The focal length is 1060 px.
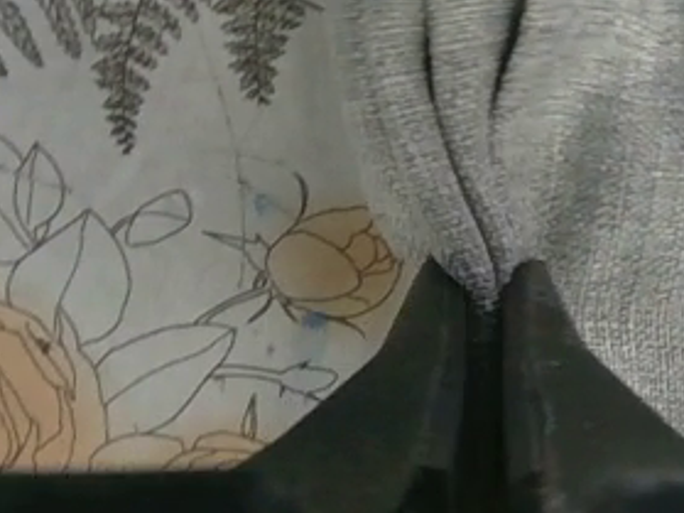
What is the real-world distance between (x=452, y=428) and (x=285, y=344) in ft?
0.214

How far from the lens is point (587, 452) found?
0.081 m

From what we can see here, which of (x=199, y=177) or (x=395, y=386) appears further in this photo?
(x=199, y=177)

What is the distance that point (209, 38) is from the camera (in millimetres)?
147

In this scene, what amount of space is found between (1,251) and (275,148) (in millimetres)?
39

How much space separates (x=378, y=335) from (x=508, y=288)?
0.100ft

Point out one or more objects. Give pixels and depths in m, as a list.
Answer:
- napkin (670, 23): 0.145 m

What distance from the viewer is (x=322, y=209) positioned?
15.2 cm

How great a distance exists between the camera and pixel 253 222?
0.497 feet

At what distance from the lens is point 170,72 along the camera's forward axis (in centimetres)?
14.8

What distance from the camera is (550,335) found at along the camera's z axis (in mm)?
112

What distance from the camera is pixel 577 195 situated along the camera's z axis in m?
0.147

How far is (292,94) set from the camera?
0.149 meters

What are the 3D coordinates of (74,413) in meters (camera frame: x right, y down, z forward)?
(-0.036, 0.021, 0.153)

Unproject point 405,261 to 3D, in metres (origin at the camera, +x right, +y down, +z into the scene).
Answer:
(0.009, 0.001, 0.152)

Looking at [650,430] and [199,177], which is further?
[199,177]
